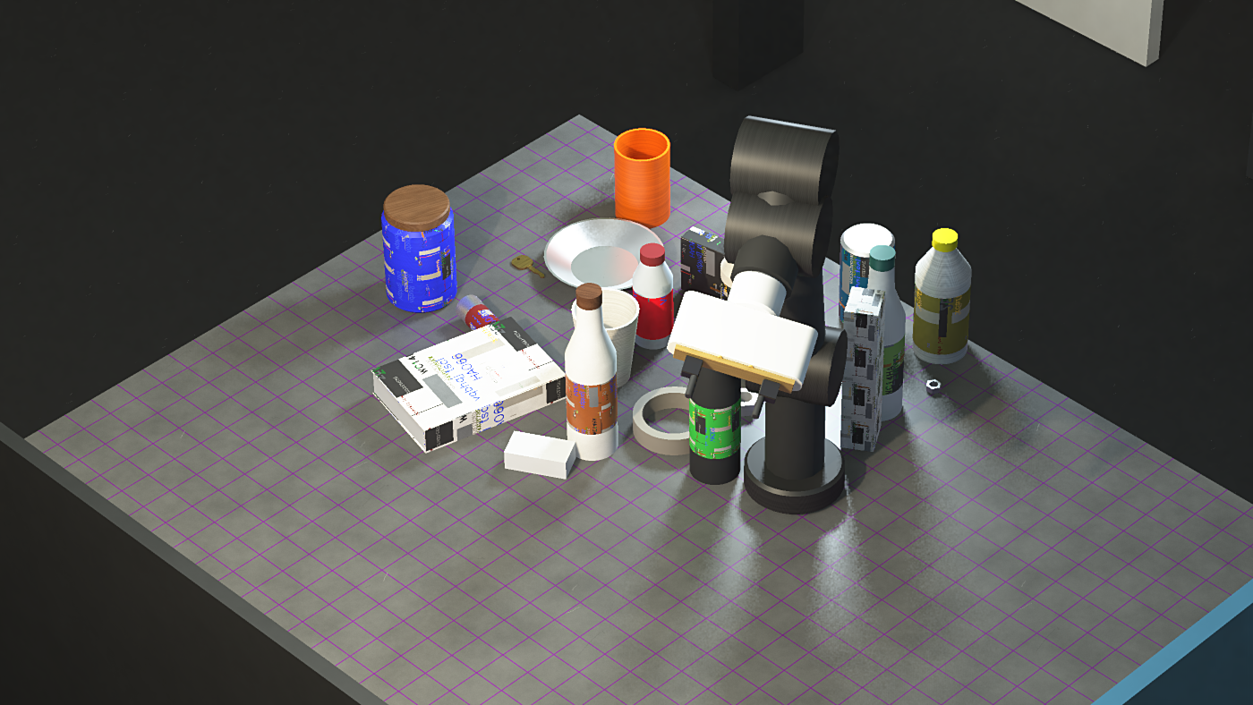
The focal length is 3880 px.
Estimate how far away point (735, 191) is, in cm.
415.9
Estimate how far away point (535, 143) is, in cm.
507.0
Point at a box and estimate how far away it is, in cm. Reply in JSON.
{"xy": [863, 369], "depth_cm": 450.4}
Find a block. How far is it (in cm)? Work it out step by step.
Position in the image: (540, 454)
Edge pixels: (505, 449), (574, 461)
Apparent size = √((574 − 505)² + (461 − 449)²) = 70 px
Actual size ≈ 8.3 cm
Depth = focal length × actual size / apparent size = 3880 × 8.3 / 70 = 460.1 cm
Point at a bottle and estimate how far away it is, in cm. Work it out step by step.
Position in the image: (715, 428)
Edge pixels: (689, 425), (740, 425)
Apparent size = 740 − 689 = 51 px
Actual size ≈ 5.9 cm
Depth = focal length × actual size / apparent size = 3880 × 5.9 / 51 = 448.9 cm
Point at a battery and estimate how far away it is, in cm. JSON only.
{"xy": [474, 312], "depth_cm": 474.5}
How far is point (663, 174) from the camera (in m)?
4.884
